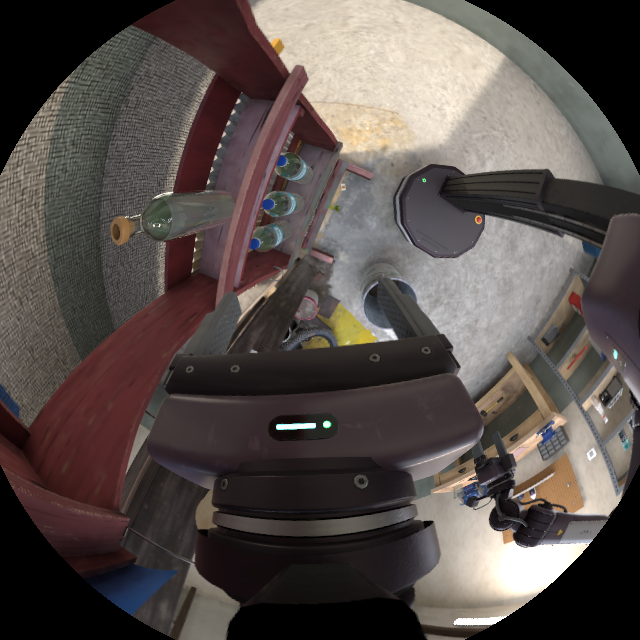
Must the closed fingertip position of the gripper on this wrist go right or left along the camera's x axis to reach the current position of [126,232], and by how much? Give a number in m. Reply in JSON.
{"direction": "left", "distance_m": 0.249}

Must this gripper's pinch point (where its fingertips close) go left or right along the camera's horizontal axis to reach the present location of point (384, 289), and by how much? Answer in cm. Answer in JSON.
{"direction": "right", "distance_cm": 5.5}

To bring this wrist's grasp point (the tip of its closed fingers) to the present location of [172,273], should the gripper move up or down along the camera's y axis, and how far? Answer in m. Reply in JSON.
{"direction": "up", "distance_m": 0.093}

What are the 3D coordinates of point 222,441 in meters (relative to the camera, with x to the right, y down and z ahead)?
(-0.027, 0.034, 0.048)

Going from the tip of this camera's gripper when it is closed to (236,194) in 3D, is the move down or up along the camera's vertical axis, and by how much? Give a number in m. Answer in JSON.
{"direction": "up", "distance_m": 0.281}

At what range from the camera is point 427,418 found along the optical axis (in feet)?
0.162

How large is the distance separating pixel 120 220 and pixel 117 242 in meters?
0.033

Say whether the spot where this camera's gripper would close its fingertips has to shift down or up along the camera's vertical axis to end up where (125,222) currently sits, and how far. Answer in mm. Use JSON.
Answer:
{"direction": "up", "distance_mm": 110}

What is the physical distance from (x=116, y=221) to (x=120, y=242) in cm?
3.1

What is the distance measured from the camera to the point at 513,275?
1147 millimetres

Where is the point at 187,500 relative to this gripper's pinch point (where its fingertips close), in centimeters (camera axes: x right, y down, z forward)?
(-20.3, 30.9, 4.0)

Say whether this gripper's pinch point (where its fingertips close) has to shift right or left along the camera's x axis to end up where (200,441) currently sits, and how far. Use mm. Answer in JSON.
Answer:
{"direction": "left", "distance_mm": 24}

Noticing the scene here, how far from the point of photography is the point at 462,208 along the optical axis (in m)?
0.785

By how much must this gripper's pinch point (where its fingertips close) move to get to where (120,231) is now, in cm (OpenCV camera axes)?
(-25.5, -9.8, 1.1)

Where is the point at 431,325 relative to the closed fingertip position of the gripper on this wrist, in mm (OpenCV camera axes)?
(70, 23, -59)

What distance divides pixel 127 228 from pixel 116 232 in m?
0.031

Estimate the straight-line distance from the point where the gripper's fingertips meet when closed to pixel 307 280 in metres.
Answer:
0.869

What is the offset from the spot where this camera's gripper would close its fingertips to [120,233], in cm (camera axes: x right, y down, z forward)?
(-25.6, -9.6, 1.2)

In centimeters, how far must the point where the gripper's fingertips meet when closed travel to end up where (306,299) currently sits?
116.1

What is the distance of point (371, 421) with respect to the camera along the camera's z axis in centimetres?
5.2
